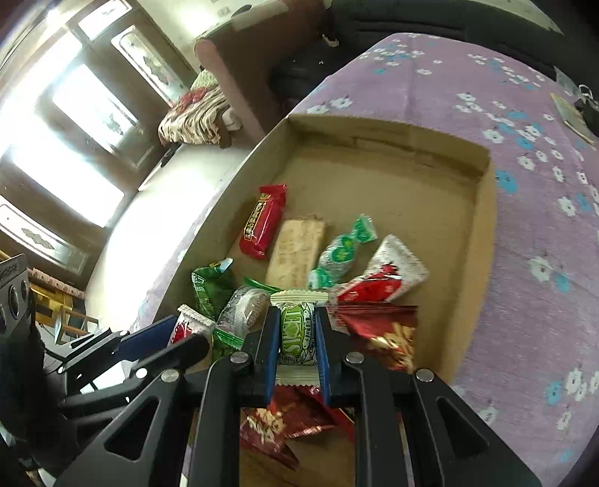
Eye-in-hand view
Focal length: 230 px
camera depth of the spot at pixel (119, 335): 0.124 m
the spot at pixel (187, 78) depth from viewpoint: 2.054 m
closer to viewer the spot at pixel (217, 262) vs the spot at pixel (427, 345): the spot at pixel (427, 345)
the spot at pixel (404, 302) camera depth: 0.140 m
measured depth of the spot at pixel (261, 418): 0.112 m
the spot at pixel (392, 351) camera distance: 0.106 m
